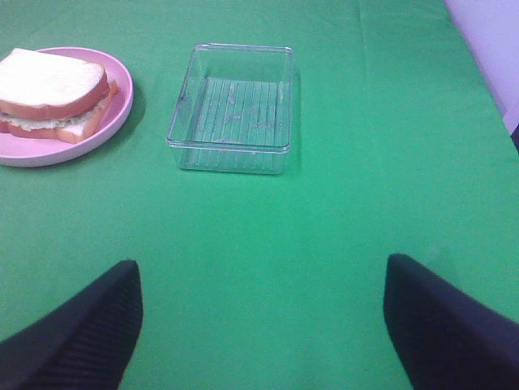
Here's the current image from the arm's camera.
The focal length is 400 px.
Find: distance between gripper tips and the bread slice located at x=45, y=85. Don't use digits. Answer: Seventeen inches
